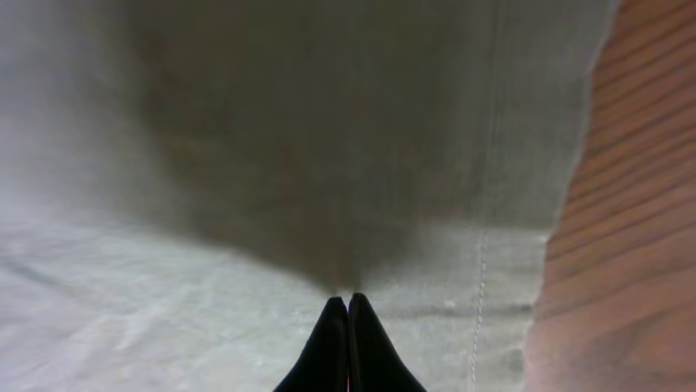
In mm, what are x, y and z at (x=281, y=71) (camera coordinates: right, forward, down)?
(-15, 82, -29)

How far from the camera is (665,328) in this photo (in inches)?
4.77

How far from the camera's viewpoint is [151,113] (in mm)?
86

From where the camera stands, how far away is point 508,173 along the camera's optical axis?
9.4 cm

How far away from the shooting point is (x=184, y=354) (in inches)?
4.61

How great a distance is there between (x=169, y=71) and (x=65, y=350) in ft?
0.328

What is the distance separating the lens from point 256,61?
8.2cm

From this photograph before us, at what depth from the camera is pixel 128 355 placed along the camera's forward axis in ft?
0.383

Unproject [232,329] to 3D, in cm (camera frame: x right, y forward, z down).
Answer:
(-3.6, 11.3, 4.3)

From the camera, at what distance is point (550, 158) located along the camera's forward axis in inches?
3.65

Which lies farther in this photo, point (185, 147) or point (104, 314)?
point (104, 314)

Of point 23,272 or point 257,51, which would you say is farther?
point 23,272

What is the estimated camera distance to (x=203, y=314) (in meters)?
0.111

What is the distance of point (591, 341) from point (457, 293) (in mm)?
57

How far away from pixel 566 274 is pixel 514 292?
17 millimetres

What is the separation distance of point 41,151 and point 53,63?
2.3 cm

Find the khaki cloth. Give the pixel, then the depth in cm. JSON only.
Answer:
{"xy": [218, 271], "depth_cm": 10.4}

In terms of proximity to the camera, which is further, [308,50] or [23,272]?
[23,272]
